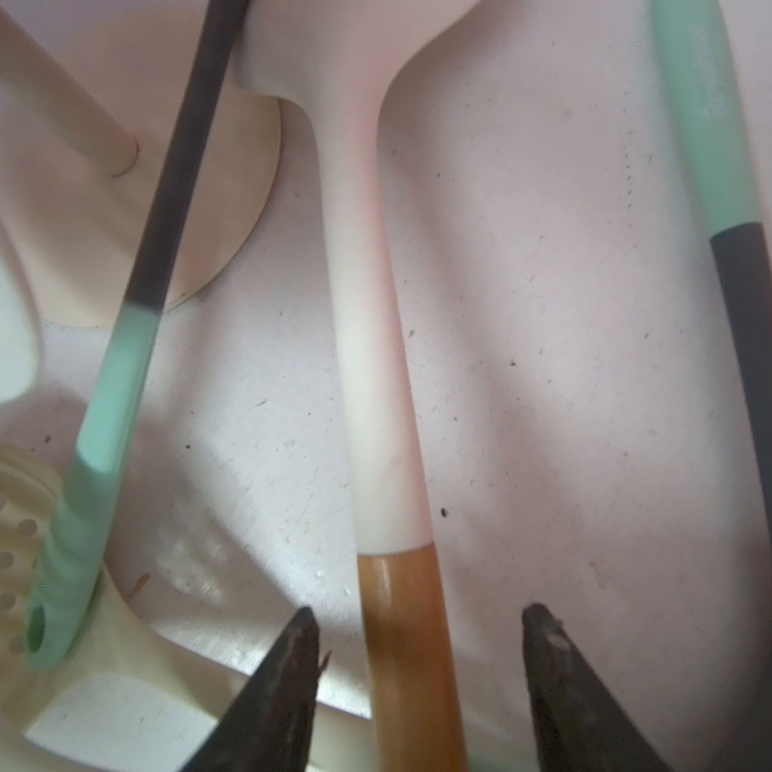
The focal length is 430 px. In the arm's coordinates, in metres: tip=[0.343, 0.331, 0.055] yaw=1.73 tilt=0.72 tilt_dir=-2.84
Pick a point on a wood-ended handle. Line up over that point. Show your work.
Wood-ended handle: at (401, 668)
Where the gripper would land: (419, 631)
Gap right in the picture: about -0.003 m
Gap up in the picture: about -0.005 m
Picture right, in the arm's axes = (cos(yaw), sin(yaw)) = (cos(1.73), sin(1.73)) = (-0.159, 0.987)
Picture up, in the arm's axes = (-sin(yaw), cos(yaw)) = (-0.987, -0.159)
Move = gap right * picture right + gap up * picture up = -0.003 * (-0.159, 0.987) + (-0.005) * (-0.987, -0.159) = (0.005, -0.002) m
New position = tip + move = (0.343, 0.331) + (0.005, -0.002) = (0.348, 0.329) m
Length of the move = sqrt(0.005^2 + (-0.002)^2) = 0.005 m
Lined up already (within 0.02 m)? 0.005 < 0.02, so yes
